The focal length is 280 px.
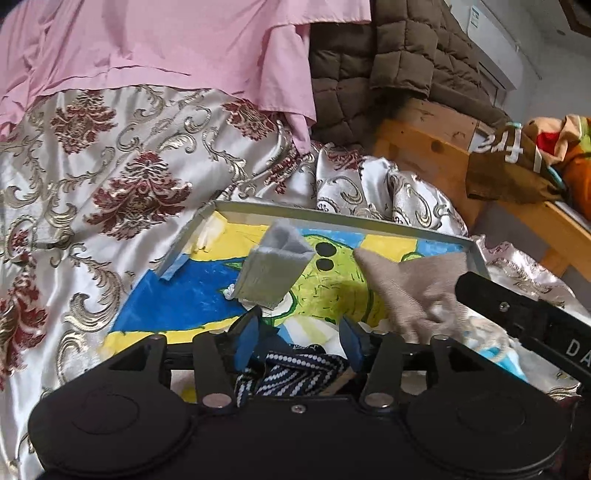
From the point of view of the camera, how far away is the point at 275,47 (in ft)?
1.646

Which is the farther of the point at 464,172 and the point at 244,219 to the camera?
the point at 464,172

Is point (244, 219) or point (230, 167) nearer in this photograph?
point (244, 219)

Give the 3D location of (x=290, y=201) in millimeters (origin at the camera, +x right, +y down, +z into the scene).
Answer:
(-16, -99, 506)

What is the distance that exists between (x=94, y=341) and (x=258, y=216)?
0.248 metres

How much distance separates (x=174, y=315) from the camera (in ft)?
0.789

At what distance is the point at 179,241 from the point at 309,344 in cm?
19.3

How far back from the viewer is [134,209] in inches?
13.81

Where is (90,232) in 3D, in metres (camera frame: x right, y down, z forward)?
(-0.293, -0.032, 0.306)

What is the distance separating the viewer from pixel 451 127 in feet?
1.490

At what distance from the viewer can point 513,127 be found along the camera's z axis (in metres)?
0.325

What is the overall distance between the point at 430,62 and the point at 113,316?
0.676 meters

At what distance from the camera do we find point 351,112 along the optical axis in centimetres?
56.9

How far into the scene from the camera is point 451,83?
0.531m

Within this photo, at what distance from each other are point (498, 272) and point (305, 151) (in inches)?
17.67

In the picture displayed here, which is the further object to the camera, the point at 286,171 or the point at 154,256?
the point at 286,171

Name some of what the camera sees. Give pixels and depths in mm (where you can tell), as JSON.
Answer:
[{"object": "folded grey cloth", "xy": [273, 266]}, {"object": "patterned satin bedspread", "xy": [111, 185], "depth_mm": 318}, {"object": "grey-rimmed tray", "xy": [332, 218], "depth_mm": 339}, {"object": "beige knit cloth", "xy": [410, 288]}]

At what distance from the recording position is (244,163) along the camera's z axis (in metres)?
0.463
